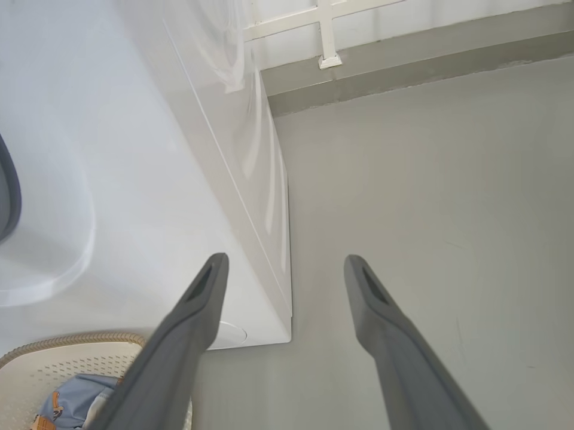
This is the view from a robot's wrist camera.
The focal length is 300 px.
Between the grey floor near [463, 209] and the white washing machine near [134, 178], the one lying at greater depth is the grey floor.
Measured from the camera, the closer of pixel [275, 103] and the basket near [62, 341] is the basket near [62, 341].
Seen from the camera, pixel [82, 106] lies at a depth of 6in.
A straight line from the white washing machine near [134, 178] to the basket near [62, 341] would be 13in long.
The range from the camera to pixel [550, 316] is 15in.
Pixel [262, 352] has a depth from the camera of 17in.
Comparing pixel [259, 135] and pixel [191, 35], the smaller distance from the camera belongs to pixel [191, 35].
Relative to the camera, pixel [289, 289] sits at a depth of 18in.
